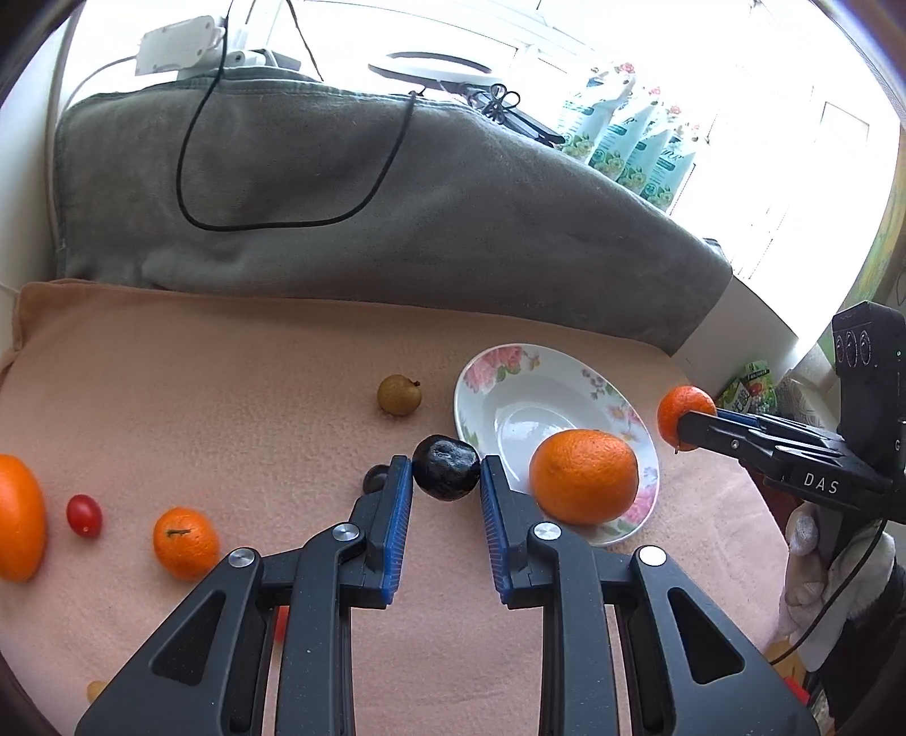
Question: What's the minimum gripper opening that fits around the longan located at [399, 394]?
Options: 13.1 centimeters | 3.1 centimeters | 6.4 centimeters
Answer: 3.1 centimeters

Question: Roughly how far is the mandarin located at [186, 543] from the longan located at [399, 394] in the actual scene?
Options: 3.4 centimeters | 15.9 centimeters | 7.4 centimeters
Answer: 15.9 centimeters

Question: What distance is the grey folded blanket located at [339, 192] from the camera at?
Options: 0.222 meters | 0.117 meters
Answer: 0.222 meters

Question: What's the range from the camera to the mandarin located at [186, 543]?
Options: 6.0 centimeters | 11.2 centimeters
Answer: 11.2 centimeters

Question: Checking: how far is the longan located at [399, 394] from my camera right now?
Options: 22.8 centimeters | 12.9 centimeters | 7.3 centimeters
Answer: 22.8 centimeters

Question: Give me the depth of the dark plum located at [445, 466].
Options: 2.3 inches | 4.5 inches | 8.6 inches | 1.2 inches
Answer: 4.5 inches

